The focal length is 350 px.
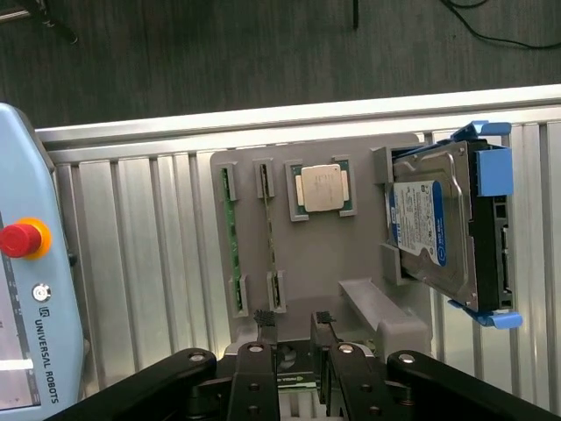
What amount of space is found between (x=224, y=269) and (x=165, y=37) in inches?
42.19

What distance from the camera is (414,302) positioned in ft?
1.154

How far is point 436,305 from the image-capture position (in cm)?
36.0

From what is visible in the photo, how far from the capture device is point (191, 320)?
1.165ft

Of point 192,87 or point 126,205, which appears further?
point 192,87

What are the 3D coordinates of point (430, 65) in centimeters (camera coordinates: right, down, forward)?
(51.7, -51.1, 117.2)

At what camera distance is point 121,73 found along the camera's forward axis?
3.739 feet

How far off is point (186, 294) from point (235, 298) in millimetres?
59

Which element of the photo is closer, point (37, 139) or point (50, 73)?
point (37, 139)

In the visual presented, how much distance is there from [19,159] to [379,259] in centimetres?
34.6

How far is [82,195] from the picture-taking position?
34.5 cm

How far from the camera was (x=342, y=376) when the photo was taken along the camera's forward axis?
0.296 feet

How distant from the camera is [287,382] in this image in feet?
0.914

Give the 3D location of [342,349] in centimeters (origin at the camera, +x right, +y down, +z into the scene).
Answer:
(1.9, 4.2, 10.6)

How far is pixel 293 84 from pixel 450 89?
1.775 feet

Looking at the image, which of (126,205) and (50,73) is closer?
(126,205)

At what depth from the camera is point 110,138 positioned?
34.2cm

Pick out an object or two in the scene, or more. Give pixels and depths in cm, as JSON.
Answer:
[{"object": "teach pendant", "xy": [27, 262], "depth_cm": 30.5}, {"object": "hard drive", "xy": [437, 229], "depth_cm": 23.6}, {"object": "grey tray", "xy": [351, 255], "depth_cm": 34.6}, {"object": "silver processor chip", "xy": [321, 188], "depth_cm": 32.8}]
